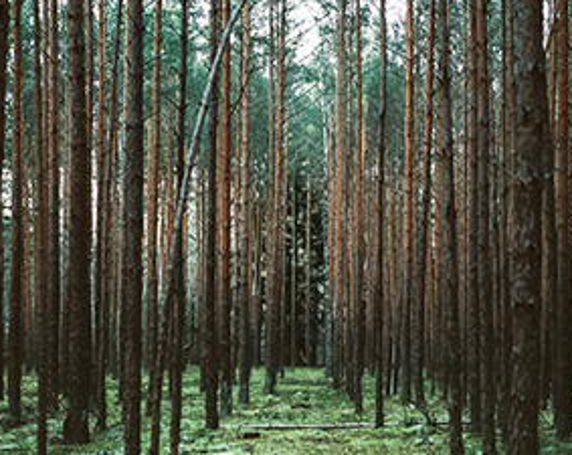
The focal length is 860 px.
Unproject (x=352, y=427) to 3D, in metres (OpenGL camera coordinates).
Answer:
(1.21, -3.64, -15.25)

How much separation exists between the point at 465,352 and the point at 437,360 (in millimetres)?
9315

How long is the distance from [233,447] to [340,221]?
17.1 m

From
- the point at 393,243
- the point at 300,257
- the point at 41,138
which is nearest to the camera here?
the point at 41,138

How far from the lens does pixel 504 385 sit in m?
12.0

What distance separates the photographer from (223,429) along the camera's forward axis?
15245 mm

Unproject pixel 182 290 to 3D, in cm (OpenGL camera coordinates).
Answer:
(-155, -96, -1284)

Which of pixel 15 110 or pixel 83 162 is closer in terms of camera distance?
pixel 83 162

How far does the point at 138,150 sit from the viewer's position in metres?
9.45

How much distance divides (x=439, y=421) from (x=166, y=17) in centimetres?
2117

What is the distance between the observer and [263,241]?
3665 centimetres

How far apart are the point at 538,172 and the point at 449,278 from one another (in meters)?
2.14

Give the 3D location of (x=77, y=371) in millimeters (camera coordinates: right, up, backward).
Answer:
(-3091, -2140, -12582)

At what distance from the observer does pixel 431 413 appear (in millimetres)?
17467

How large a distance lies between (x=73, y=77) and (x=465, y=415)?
10.5 meters

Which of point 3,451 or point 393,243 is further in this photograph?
point 393,243

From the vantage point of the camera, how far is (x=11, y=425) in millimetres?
15291

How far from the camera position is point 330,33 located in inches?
1179

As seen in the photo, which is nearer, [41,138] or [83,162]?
[83,162]

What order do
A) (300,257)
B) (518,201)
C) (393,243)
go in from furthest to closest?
1. (300,257)
2. (393,243)
3. (518,201)

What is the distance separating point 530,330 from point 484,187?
4653 millimetres

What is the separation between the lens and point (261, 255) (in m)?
38.8

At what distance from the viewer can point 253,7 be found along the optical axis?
965 inches
